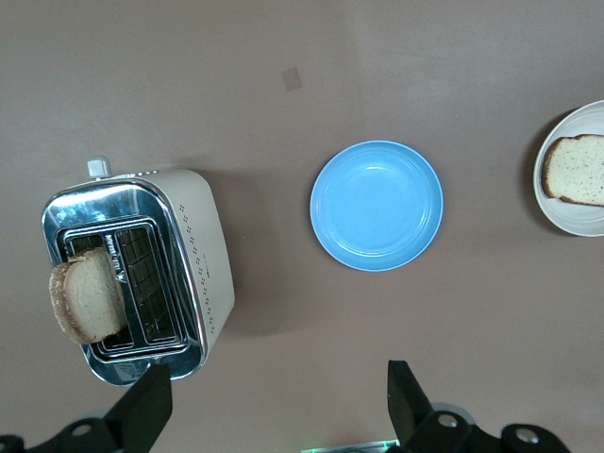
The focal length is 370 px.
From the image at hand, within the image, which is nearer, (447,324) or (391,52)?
(391,52)

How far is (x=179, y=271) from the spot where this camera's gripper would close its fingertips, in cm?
28.0

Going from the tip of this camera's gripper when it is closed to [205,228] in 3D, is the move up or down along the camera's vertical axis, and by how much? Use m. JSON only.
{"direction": "up", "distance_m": 0.064}

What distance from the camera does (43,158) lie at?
0.565 metres

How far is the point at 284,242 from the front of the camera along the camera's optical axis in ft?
1.924

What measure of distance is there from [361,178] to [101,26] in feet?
1.433

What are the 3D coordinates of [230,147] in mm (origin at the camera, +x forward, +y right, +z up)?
(555, -113, 126)

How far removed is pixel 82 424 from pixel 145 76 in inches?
21.36

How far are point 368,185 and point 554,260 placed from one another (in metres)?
0.328

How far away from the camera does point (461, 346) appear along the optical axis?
0.620 m

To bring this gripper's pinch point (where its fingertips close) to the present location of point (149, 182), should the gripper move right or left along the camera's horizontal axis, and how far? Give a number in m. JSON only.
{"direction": "left", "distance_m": 0.158}

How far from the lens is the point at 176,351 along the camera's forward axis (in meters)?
0.432

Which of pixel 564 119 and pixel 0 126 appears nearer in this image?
pixel 564 119

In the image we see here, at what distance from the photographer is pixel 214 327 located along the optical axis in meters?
0.472

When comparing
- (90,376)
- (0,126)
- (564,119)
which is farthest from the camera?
(90,376)

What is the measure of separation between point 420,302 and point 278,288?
0.235 metres

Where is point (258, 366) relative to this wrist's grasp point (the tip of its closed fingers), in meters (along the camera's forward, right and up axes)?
(0.474, -0.072, -0.176)

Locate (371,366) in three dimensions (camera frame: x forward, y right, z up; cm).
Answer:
(63.3, 11.5, -23.7)

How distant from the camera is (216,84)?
53.6 centimetres

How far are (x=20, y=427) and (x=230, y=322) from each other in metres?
0.457

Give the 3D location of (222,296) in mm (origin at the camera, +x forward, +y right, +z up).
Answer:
(515, -116, -93)

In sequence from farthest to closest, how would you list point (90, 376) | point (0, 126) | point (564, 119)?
1. point (90, 376)
2. point (0, 126)
3. point (564, 119)

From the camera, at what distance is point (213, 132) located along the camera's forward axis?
0.551 m

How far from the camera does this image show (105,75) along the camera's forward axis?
0.536 meters

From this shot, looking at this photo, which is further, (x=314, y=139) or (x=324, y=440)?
(x=324, y=440)

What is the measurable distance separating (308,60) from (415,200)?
0.260 metres

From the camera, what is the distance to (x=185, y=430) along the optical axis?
67.3cm
